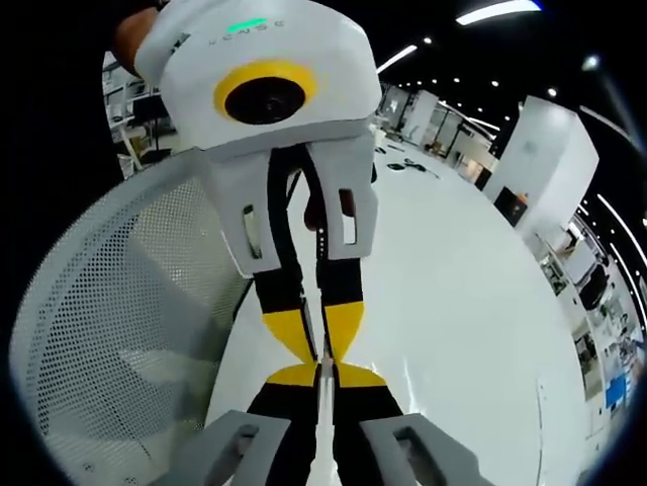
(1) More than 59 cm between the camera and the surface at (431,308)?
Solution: No.
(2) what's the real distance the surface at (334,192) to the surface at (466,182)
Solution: Approx. 170.3 cm.
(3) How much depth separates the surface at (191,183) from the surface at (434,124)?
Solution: Approx. 441.2 cm.
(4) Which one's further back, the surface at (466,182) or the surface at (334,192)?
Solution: The surface at (466,182).
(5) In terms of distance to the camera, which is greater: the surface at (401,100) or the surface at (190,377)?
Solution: The surface at (401,100).
